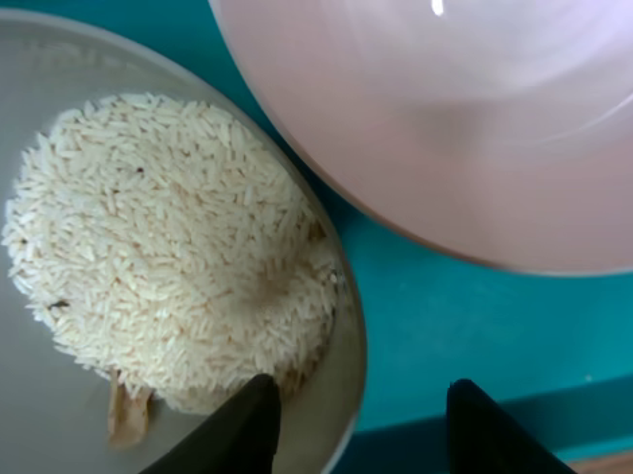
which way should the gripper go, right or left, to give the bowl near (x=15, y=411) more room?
Right.
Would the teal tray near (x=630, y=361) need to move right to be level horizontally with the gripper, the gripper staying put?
No.
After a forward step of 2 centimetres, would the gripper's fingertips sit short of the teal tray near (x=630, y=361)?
Yes.
